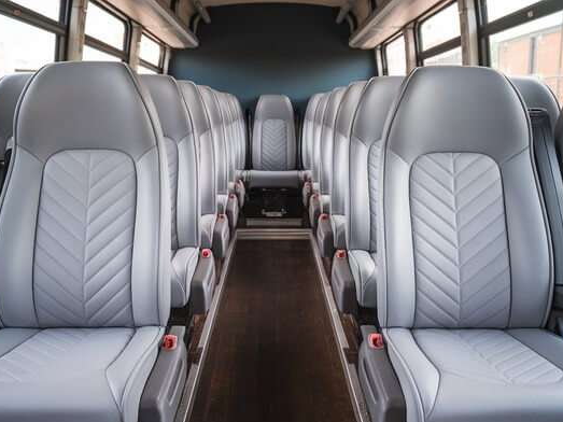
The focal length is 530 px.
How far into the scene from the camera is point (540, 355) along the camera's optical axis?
1604 millimetres

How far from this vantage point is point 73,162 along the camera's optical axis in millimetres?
1783

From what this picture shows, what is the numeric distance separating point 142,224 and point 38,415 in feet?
2.17

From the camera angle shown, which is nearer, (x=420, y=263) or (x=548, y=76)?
(x=420, y=263)

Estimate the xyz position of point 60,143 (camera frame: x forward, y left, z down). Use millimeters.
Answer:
(1782, 744, -227)

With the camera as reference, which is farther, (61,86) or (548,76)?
(548,76)

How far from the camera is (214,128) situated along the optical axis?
13.9 ft

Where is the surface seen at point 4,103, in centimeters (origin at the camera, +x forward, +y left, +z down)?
(271, 142, -55)

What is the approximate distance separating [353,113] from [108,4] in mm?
4671

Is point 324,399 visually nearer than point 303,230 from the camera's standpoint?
Yes

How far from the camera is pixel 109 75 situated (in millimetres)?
1788

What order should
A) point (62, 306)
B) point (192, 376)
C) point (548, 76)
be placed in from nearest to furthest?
point (62, 306) → point (192, 376) → point (548, 76)

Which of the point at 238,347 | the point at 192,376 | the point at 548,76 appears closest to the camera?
the point at 192,376

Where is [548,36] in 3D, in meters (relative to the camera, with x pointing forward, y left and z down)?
(4.19, -2.07, -1.36)

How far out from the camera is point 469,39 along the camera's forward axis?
5578 millimetres

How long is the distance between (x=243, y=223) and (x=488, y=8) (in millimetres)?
3436

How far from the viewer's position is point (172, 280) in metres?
2.21

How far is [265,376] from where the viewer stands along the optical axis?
2687mm

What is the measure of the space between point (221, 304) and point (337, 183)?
3.85 ft

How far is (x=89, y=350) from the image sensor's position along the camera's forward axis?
1579 mm

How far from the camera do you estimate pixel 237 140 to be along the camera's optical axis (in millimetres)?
6276

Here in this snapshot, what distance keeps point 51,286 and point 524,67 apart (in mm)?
4387

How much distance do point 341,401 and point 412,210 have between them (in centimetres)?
110
